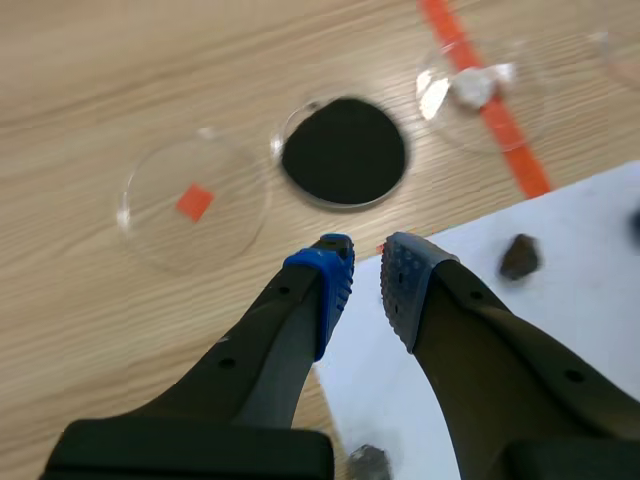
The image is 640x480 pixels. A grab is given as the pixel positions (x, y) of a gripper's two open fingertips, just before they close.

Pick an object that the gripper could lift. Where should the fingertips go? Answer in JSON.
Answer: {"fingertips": [[466, 61], [499, 119]]}

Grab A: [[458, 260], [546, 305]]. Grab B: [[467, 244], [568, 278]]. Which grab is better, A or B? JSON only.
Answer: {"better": "B", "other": "slips"}

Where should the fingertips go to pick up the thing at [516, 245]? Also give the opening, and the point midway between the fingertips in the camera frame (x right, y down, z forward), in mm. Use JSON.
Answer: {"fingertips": [[488, 243], [549, 277]], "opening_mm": 39, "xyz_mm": [113, 8, 227]}

